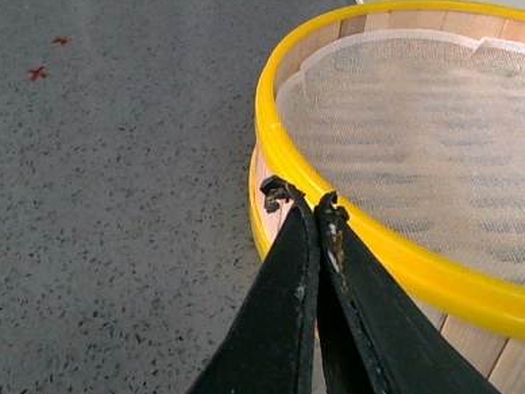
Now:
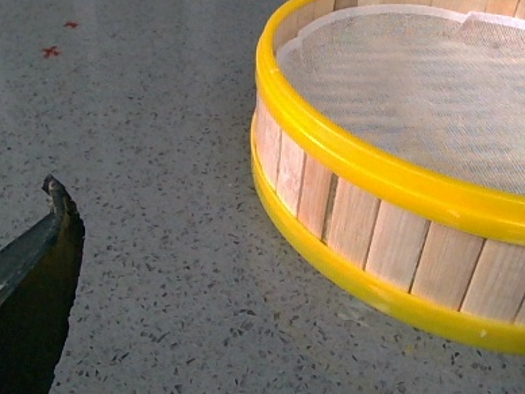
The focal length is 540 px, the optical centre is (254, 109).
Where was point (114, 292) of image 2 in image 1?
[99, 370]
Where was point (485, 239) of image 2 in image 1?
[506, 337]
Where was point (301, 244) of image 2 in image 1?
hidden
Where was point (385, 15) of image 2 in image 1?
[393, 41]
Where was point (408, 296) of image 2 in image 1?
hidden
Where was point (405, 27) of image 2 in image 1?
[414, 54]
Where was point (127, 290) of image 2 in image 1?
[114, 368]
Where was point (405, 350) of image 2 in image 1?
out of view
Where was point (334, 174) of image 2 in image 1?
hidden
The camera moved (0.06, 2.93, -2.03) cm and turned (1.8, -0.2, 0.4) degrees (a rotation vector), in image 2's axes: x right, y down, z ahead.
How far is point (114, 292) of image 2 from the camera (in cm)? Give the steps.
In image 1: (99, 370)
Lens distortion: small
Without the rotation = (99, 370) rotated by (-1.8, 0.2, -0.4) degrees = (100, 392)
Shift in y = 392 − 292 = 100 px
Pixels from centre = 392 − 109 = 283 px
Depth = (focal length × move down − pixels from centre × move ahead) ÷ shift = (540 × 2.93 − 283 × (-2.03)) ÷ 100 = (1582.2 − (-574.49)) ÷ 100 = 2156.69 ÷ 100 = 21.6 cm
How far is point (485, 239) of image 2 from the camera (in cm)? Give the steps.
In image 1: (506, 337)
Lens distortion: small
Without the rotation = (506, 337) rotated by (-1.8, 0.2, -0.4) degrees = (513, 356)
Shift in y = 356 − 239 = 117 px
Pixels from centre = 356 − 109 = 247 px
Depth = (focal length × move down − pixels from centre × move ahead) ÷ shift = (540 × 2.93 − 247 × (-2.03)) ÷ 117 = (1582.2 − (-501.41)) ÷ 117 = 2083.61 ÷ 117 = 17.8 cm
